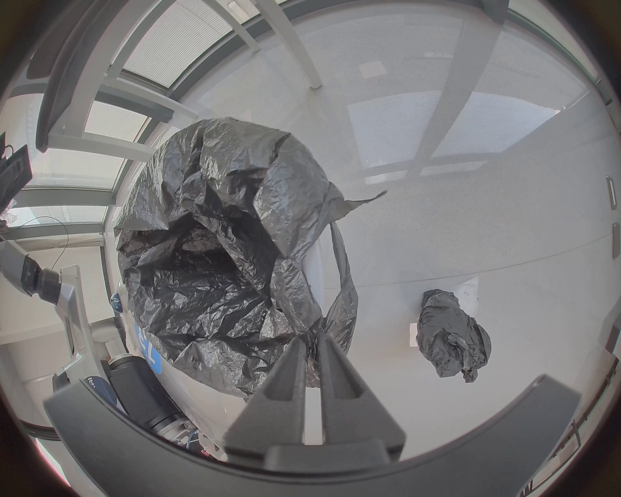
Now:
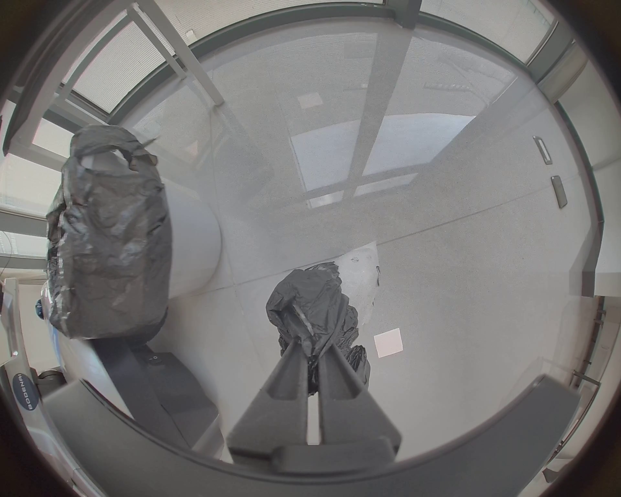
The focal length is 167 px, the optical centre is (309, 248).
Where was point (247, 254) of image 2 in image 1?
[357, 261]
